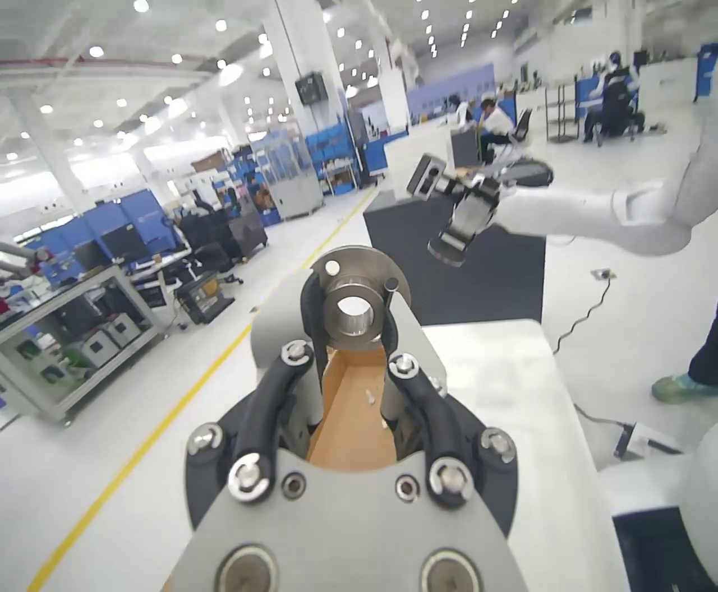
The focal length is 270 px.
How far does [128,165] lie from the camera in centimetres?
596.0

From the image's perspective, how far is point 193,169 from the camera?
6.116 metres

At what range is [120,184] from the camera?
5.788m

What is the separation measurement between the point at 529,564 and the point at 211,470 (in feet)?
1.560

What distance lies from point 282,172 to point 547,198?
576.4 centimetres

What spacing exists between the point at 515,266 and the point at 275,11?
630.7 centimetres

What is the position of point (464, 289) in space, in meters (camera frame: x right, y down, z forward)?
(0.561, -0.048, 1.306)

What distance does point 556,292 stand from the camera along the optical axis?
170.5 centimetres

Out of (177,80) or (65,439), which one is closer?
(65,439)

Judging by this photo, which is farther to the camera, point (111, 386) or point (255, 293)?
point (255, 293)

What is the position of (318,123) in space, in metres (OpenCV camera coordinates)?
(-0.647, -3.606, 5.383)

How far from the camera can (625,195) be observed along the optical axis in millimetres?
449

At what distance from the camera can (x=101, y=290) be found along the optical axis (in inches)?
110.34

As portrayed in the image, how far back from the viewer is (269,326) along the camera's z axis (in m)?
0.095

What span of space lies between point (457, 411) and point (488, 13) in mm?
8617

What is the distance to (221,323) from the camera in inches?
110.54

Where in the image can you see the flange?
[349, 304]

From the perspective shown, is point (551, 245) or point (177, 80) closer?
point (551, 245)
